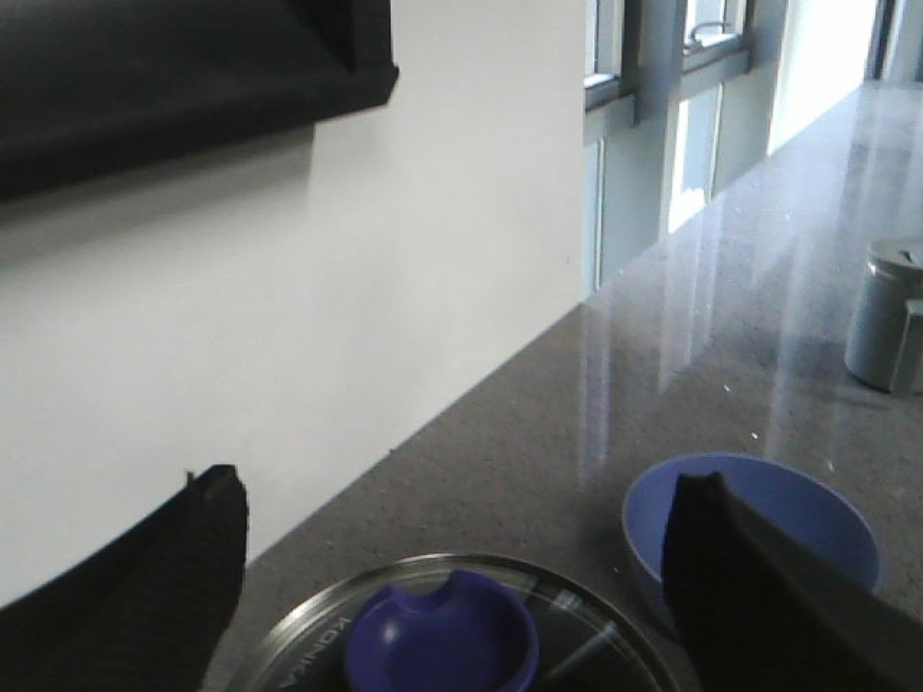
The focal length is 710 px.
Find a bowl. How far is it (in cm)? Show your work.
Location: (459, 637)
Opposite edges: (352, 630), (535, 630)
Size in the image = 535 − 352 = 183 px
True size ≈ 5.9 cm
Distance from the camera = focal length × true size ÷ size in the image = 710 × 5.9 ÷ 183 = 22.9 cm
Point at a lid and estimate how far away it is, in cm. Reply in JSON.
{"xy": [592, 649], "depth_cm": 29.6}
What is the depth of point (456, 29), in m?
0.562
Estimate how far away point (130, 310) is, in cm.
39.4
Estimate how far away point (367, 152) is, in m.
0.514
